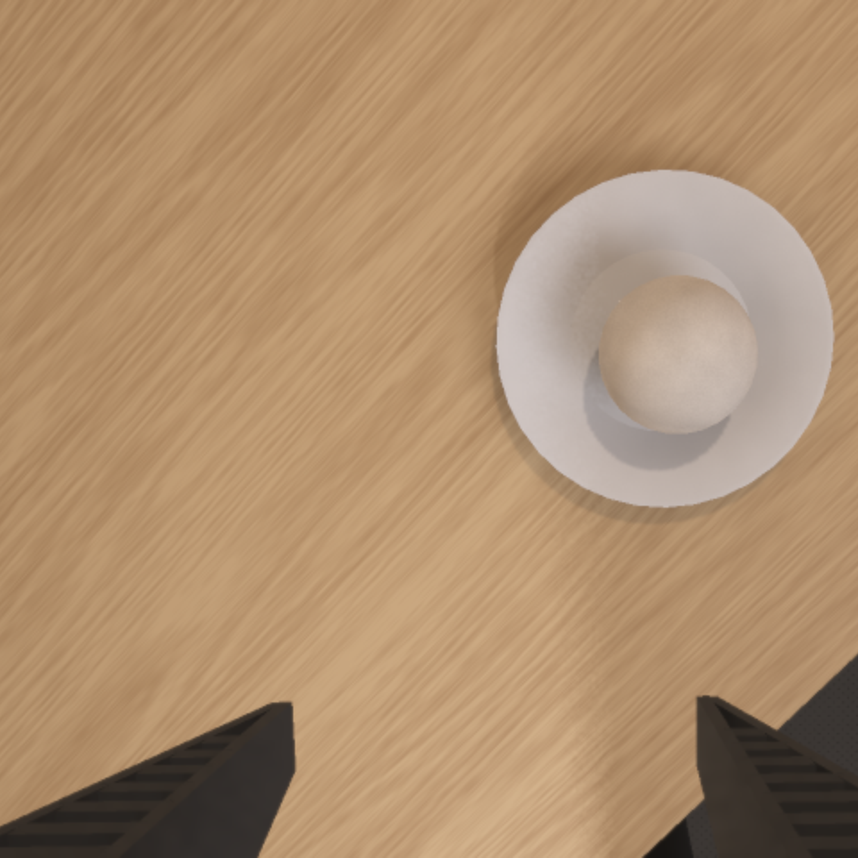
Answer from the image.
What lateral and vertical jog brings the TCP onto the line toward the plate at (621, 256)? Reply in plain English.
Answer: About 3.8 cm right and 8.7 cm up.
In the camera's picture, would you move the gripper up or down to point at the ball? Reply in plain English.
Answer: Head up to aim at the ball.
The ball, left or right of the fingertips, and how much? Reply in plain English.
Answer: Roughly 5.5 cm right for the ball.
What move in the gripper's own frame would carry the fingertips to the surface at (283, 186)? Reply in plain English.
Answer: To get to the surface at (283, 186): 11.8 cm left, 12.0 cm up and 30.5 cm forward.
